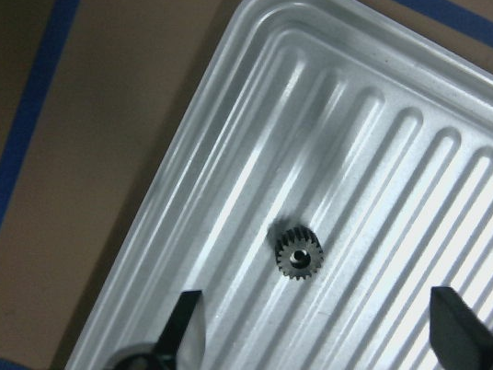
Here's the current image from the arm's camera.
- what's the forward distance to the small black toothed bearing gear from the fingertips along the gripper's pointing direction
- approximately 3.4 cm
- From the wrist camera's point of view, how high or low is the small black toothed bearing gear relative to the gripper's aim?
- 0.8 cm up
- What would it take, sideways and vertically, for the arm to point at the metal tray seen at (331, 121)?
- 1.0 cm to the right, 6.6 cm up
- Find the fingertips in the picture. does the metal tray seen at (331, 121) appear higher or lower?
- higher
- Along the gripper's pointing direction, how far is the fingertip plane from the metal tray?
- approximately 3.9 cm
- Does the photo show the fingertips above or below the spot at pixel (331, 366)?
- above
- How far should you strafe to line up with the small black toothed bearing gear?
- 0.5 cm to the left
